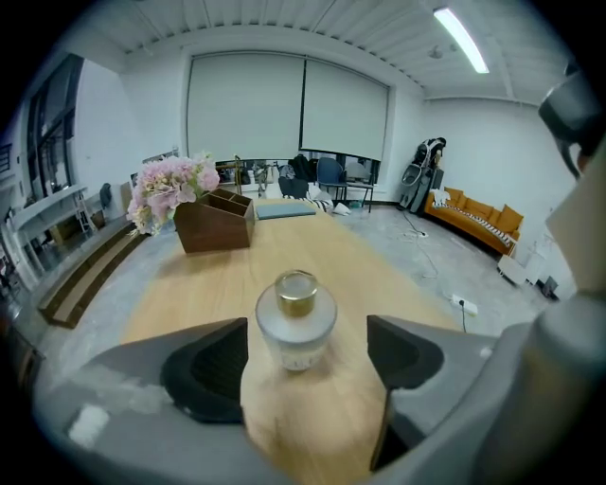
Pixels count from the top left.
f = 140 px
**Depth comparison between the wooden organiser box at x=216, y=223 and pixel x=247, y=242: which is farther?**
Pixel x=247, y=242 sits farther back.

**Depth comparison between pixel x=333, y=211 and pixel x=341, y=365: which is farther?**
Pixel x=333, y=211 sits farther back.

**Depth comparison between pixel x=224, y=141 and pixel x=431, y=313: which is farther?**
Pixel x=224, y=141 sits farther back.

**Depth comparison between pixel x=379, y=195 and pixel x=379, y=301: which is farther?**
Pixel x=379, y=195 sits farther back.

**how far away is pixel x=379, y=301 from the wooden organiser box at x=216, y=223**
roughly 0.336 m

**Can you measure pixel x=247, y=242 to pixel x=224, y=141?**
Close to 2.354 m.

**Estimate the distance that separates pixel x=379, y=195 and pixel x=333, y=211.**
My estimate is 1.313 m.

**How far is pixel x=341, y=365 from pixel x=431, y=313?**
Estimated: 0.178 m.

